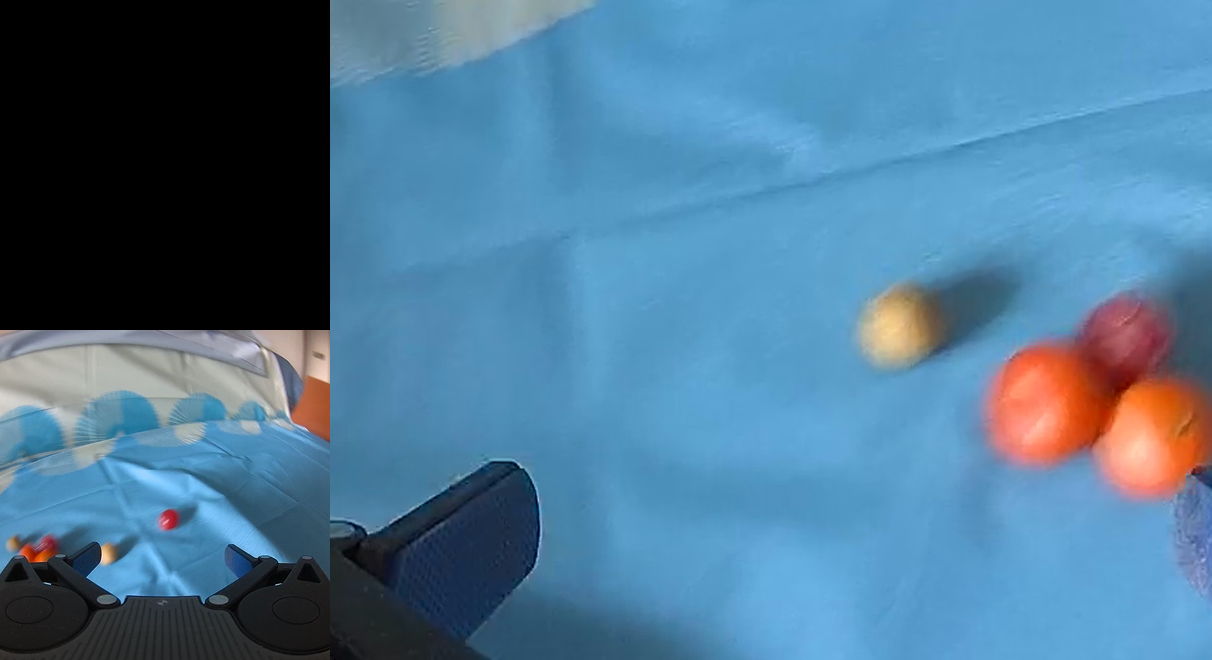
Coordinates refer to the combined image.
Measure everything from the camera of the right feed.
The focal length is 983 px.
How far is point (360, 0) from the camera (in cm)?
42.9
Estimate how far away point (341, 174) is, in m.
0.367
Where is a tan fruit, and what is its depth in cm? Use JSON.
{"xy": [899, 327], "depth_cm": 31.1}
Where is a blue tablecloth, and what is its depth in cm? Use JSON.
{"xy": [630, 202], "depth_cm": 35.9}
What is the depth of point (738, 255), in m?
0.346
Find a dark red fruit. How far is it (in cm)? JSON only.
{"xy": [1125, 337], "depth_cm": 29.9}
